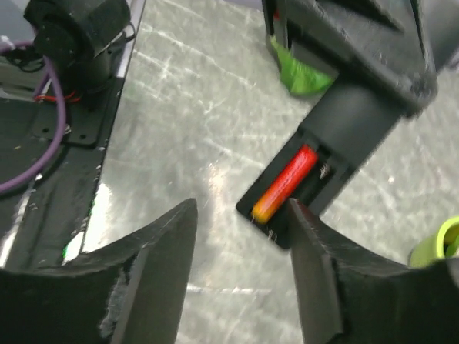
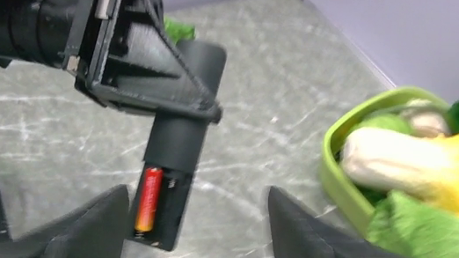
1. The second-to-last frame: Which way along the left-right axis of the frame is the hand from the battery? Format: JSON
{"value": "left"}
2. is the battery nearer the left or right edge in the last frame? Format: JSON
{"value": "left"}
